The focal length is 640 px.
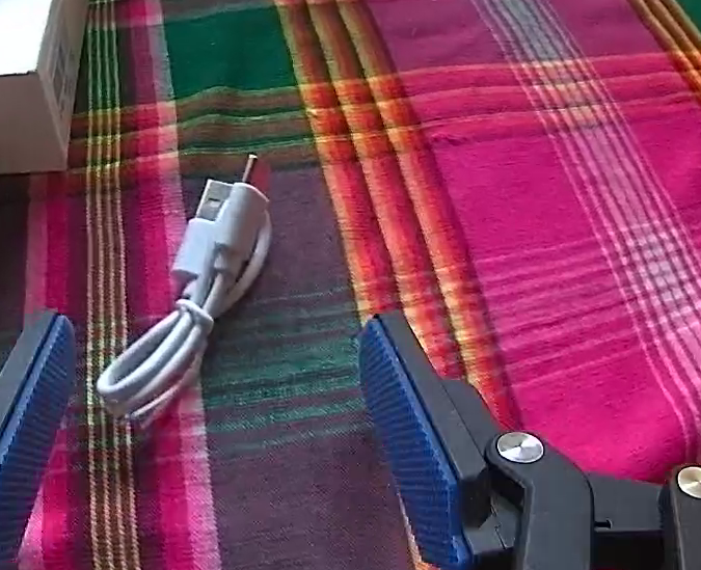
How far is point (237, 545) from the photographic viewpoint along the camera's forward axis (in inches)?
4.59

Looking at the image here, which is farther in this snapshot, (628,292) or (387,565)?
(628,292)

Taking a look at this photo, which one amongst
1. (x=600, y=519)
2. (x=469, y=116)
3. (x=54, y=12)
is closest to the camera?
(x=600, y=519)

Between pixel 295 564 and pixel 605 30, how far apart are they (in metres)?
0.199

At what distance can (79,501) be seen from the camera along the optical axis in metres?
0.115

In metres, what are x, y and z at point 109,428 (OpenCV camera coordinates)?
(-0.048, 0.031, 0.123)

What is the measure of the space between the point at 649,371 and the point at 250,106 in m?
0.127

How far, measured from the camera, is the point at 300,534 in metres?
0.120

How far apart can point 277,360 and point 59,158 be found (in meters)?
0.073

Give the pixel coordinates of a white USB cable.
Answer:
[196, 298]

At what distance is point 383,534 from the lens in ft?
0.400

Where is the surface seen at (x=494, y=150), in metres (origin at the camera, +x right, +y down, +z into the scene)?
(0.041, -0.036, 0.173)

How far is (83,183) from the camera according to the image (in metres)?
0.149

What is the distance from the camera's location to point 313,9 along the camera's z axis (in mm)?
190

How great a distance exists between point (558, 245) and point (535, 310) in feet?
0.069

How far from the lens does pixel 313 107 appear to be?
17.1cm

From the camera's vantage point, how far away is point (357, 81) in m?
0.178

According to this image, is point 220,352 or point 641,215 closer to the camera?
point 220,352
